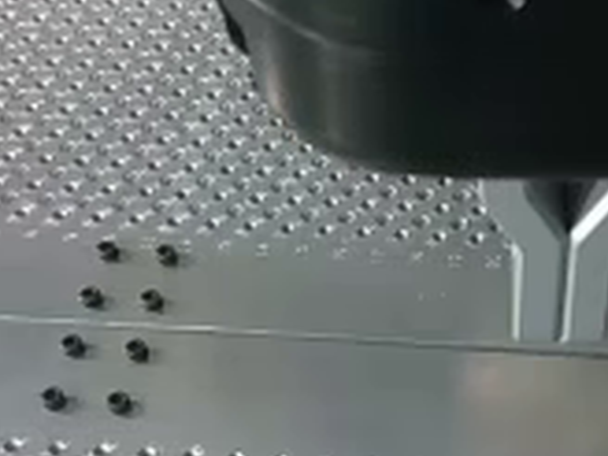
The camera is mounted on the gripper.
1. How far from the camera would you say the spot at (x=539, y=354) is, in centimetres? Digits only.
53.0
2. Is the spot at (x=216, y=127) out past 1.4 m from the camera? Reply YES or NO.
NO.
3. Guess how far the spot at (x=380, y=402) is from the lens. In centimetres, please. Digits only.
52.1
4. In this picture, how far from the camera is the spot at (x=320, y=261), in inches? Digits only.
23.0
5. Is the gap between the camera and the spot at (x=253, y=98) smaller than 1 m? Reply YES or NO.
YES.
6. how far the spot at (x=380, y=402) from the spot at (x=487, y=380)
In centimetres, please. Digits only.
5.2
